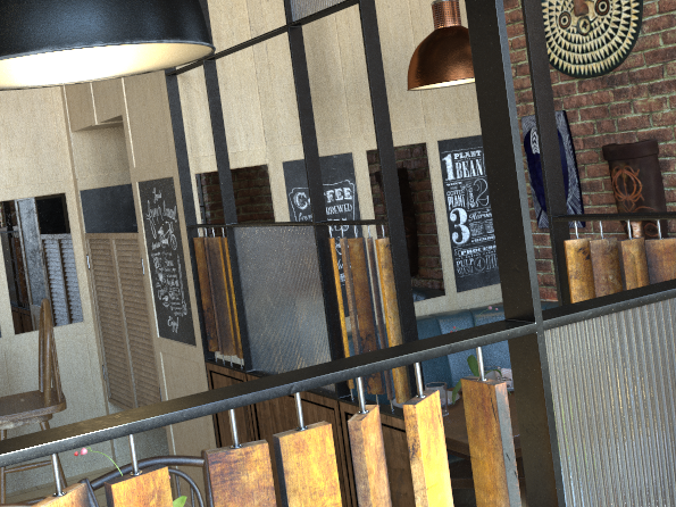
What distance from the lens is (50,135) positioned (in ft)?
18.7

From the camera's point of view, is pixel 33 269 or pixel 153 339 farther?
pixel 33 269

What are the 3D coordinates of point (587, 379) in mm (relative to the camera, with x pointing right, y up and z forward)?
(281, -141, 1166)

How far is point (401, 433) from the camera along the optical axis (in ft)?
10.2

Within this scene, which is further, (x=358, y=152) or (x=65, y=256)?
(x=65, y=256)

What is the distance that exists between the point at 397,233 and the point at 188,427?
216 centimetres

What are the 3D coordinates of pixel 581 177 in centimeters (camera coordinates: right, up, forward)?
(113, 35, 476)

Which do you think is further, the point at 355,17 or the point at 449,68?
the point at 355,17

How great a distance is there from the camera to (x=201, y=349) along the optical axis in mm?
4408

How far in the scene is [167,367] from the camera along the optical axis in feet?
15.9

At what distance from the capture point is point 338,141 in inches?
186

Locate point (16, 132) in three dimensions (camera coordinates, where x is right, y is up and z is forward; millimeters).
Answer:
(-1847, 693, 5601)

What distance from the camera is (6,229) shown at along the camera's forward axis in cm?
558

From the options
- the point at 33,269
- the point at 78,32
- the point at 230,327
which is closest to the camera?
the point at 78,32

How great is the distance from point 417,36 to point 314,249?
1.90 meters

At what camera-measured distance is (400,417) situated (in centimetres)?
308

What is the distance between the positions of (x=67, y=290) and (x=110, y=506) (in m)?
5.07

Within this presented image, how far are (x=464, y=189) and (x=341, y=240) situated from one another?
201cm

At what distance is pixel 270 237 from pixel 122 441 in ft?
8.76

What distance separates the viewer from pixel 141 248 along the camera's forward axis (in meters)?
4.90

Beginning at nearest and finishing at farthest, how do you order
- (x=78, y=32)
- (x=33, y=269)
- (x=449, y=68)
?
(x=78, y=32) → (x=449, y=68) → (x=33, y=269)

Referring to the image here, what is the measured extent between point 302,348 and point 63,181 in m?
2.69

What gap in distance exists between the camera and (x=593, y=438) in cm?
117
